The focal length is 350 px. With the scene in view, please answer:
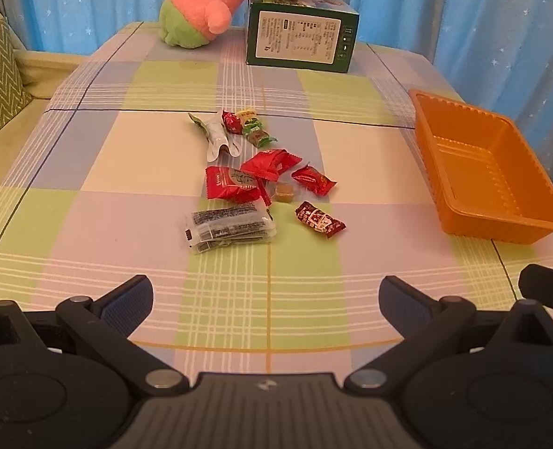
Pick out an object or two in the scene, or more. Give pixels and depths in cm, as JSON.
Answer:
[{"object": "table", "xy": [42, 160], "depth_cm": 38.6}]

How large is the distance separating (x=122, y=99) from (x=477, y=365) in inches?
22.27

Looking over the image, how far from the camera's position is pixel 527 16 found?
2.131 feet

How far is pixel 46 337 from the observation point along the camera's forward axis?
0.263 ft

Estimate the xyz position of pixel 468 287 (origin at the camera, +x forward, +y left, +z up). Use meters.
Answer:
(0.347, -0.214, -0.074)

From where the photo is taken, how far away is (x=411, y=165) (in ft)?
1.560

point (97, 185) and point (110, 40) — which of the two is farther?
point (110, 40)

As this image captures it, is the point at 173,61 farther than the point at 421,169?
Yes

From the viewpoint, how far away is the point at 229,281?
32.3cm

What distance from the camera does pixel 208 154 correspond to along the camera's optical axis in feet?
1.343

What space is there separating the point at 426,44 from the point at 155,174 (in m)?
0.803

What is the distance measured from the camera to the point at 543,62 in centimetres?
75.3

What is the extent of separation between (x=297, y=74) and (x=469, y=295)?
0.480 m

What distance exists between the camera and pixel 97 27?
3.308 ft

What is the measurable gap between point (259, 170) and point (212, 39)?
0.401 meters

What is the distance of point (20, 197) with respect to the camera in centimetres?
34.3

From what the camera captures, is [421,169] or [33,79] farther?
[33,79]

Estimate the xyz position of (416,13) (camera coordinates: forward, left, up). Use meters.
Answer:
(0.772, -0.388, 0.562)
